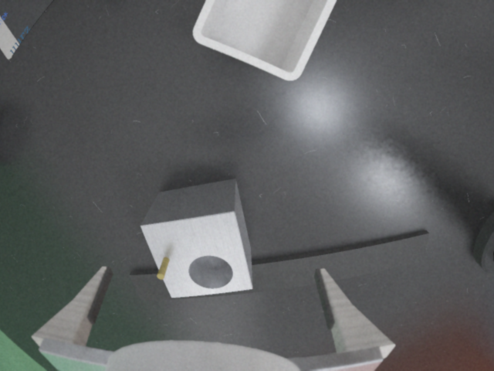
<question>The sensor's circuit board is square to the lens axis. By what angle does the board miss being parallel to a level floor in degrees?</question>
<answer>24</answer>
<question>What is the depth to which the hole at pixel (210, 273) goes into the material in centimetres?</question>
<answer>2.2</answer>
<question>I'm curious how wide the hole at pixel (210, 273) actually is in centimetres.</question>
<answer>3.1</answer>
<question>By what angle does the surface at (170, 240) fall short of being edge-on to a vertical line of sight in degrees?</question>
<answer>90</answer>
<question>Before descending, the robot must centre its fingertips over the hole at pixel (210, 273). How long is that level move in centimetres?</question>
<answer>5.1</answer>
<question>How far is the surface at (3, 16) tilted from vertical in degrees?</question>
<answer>90</answer>
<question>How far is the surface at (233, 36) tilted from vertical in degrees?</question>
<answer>90</answer>
